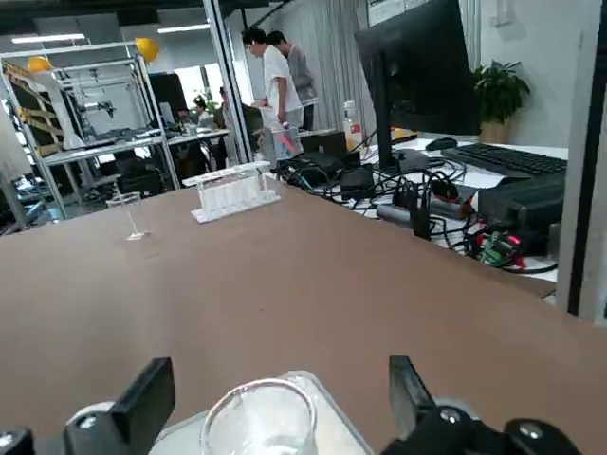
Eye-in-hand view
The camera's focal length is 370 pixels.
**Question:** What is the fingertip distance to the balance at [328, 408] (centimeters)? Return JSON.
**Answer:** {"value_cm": 14.5}

